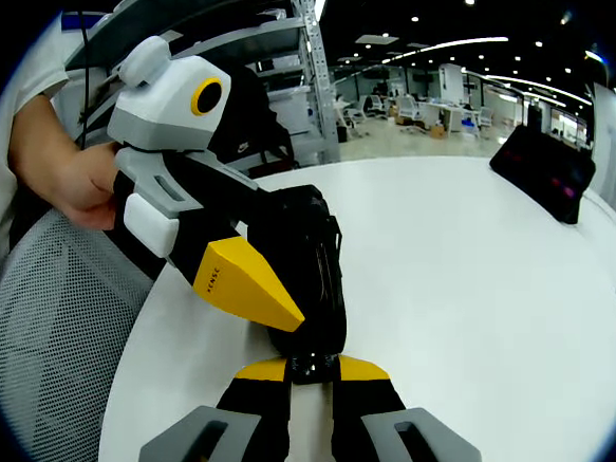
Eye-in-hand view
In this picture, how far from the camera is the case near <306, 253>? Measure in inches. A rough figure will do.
Estimated at 5 inches.
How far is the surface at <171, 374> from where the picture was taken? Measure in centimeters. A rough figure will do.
I'd estimate 12 centimeters.
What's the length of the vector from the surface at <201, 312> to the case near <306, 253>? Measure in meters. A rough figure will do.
0.13 meters or so.
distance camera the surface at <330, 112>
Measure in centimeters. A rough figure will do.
That's 79 centimeters.
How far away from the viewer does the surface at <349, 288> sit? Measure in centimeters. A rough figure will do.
About 18 centimeters.
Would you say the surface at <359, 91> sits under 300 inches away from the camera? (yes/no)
yes
